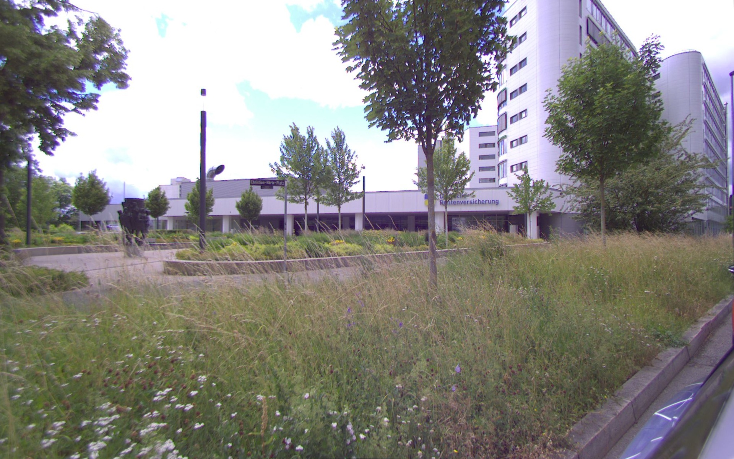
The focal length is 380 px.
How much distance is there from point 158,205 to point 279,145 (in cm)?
2180

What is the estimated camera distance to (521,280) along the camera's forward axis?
23.1ft

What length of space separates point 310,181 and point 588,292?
16.3 metres

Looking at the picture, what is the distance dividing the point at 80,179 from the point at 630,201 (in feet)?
124

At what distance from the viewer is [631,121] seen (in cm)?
1101

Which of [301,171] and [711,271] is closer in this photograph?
[711,271]

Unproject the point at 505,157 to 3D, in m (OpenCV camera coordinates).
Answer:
(20.29, -9.19, 53.60)

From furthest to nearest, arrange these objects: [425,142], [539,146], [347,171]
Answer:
[539,146]
[347,171]
[425,142]

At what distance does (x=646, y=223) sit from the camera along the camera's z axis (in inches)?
767

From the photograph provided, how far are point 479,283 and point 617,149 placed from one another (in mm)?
7551

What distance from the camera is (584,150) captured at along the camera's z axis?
11611mm

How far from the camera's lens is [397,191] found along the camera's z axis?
44.4 metres

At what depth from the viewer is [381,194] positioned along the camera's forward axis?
44984mm

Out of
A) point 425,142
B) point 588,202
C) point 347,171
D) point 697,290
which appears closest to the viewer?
point 425,142

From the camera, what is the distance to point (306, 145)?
68.2 ft

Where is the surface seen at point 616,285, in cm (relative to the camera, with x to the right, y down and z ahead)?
(441, 101, 657)

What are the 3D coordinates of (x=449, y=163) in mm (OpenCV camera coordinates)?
(4689, -3203, 20383)

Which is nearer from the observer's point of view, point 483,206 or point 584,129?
point 584,129

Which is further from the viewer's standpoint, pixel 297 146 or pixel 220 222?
pixel 220 222

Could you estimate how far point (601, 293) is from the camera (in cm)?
623

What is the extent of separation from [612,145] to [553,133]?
6.22 feet

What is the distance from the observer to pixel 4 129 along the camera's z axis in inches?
370

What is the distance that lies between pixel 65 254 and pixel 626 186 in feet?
106
